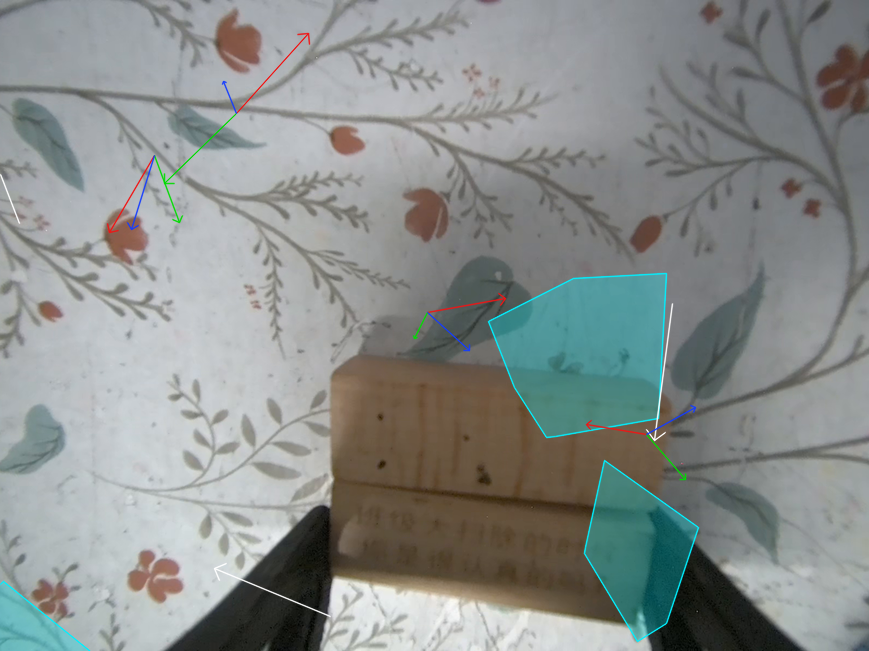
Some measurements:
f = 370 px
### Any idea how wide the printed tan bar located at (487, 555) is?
2.3 cm.

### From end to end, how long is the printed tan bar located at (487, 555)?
7.3 cm.

